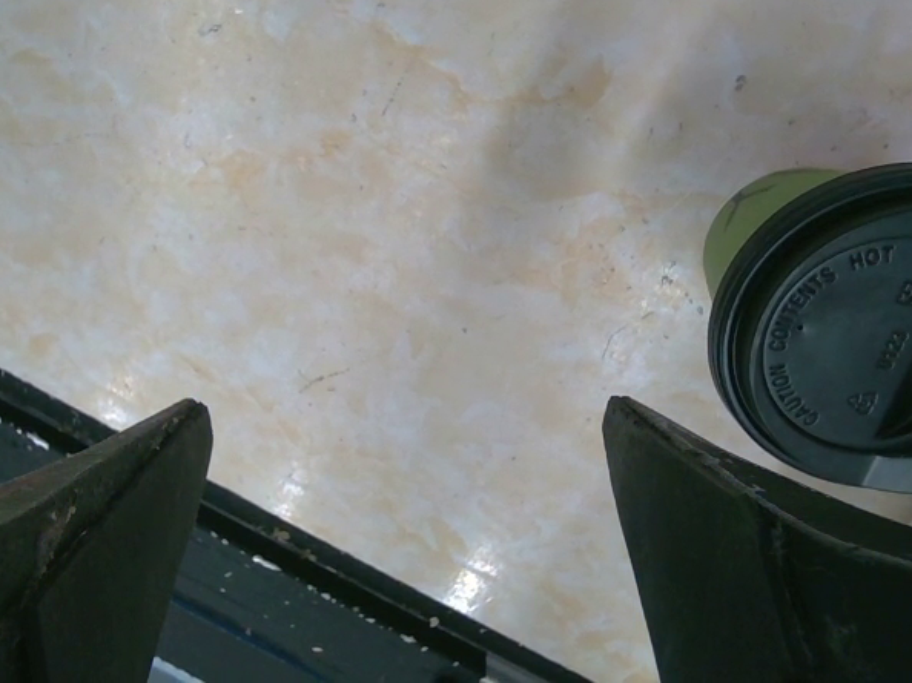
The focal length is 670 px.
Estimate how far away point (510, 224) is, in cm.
29.5
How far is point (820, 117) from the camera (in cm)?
25.5
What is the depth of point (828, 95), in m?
0.25
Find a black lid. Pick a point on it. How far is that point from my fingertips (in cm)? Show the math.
Where the fingertips would meet: at (406, 411), depth ≈ 14.9 cm
Black lid: at (891, 329), depth ≈ 16.7 cm
Ahead = object depth - fingertip depth = 16.7 - 14.9 = 1.8 cm
Right of the fingertips ≈ 12.3 cm
Down from the fingertips ≈ -1.8 cm
Total distance = sqrt(ahead^2 + right^2 + down^2) = sqrt(1.8^2 + 12.3^2 + (-1.8)^2) = 12.6 cm
